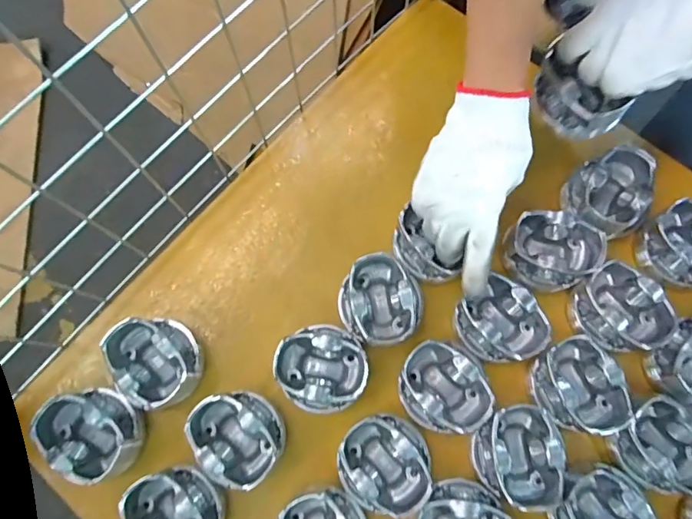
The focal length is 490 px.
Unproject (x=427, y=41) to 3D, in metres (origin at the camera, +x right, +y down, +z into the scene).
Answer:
(0.094, -0.251, 0.561)

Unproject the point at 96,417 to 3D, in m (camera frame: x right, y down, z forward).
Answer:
(-0.212, 0.134, 0.413)

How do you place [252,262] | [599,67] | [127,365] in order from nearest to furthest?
[599,67], [127,365], [252,262]

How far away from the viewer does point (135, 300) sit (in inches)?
19.10

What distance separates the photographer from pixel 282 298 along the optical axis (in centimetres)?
52.5

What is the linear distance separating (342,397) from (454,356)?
0.103 meters

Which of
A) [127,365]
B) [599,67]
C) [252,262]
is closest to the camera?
[599,67]

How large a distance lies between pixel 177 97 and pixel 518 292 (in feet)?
2.166

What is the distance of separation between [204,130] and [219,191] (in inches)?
15.25

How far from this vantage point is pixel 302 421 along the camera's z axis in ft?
1.532

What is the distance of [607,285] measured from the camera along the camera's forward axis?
46.0 centimetres

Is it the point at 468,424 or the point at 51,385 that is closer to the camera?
the point at 468,424

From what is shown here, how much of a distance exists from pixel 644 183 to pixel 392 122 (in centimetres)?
26.0

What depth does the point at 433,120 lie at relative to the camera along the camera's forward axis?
0.555 meters

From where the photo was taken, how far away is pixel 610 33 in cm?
36.0

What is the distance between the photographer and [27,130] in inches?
31.74

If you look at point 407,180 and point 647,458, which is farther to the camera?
point 407,180

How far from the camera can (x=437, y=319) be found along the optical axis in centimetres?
47.2

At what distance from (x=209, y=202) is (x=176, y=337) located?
5.85 inches

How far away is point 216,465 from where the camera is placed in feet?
1.324

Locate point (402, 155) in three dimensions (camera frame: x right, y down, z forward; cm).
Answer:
(6.3, -11.7, 54.8)
